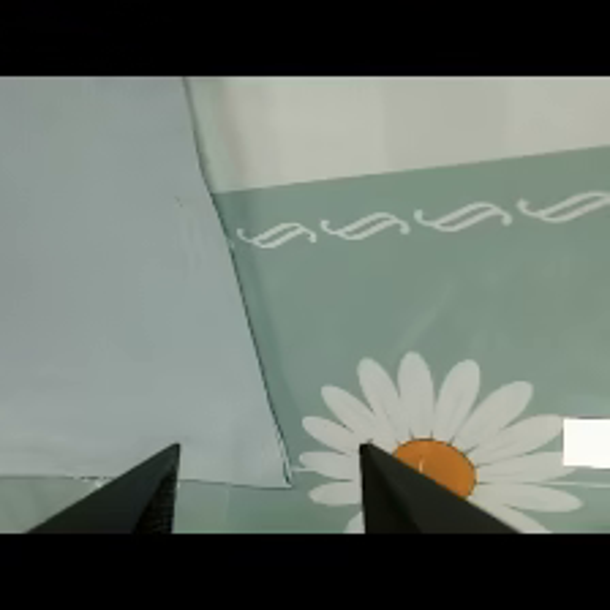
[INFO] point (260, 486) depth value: 31.6 cm
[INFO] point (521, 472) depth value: 26.8 cm
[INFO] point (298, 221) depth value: 24.6 cm
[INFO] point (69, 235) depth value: 28.0 cm
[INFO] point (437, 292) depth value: 24.3 cm
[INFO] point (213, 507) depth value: 33.3 cm
